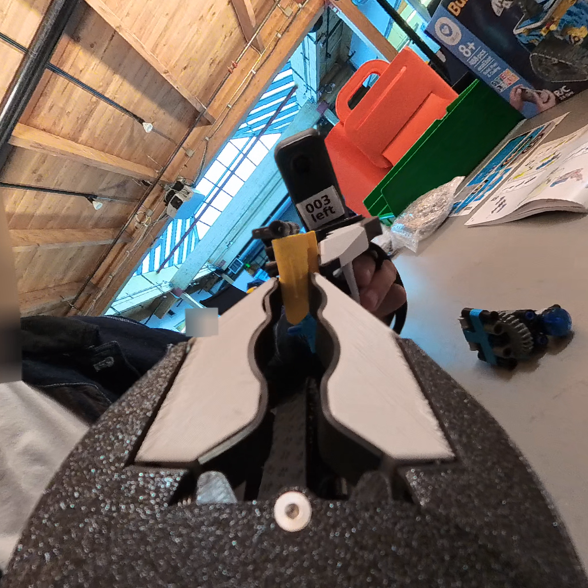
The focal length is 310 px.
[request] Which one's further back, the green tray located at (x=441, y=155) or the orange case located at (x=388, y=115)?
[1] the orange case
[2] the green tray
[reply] 1
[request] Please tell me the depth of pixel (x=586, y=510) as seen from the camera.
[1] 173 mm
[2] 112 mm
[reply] 2
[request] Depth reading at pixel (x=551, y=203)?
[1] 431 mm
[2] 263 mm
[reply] 2
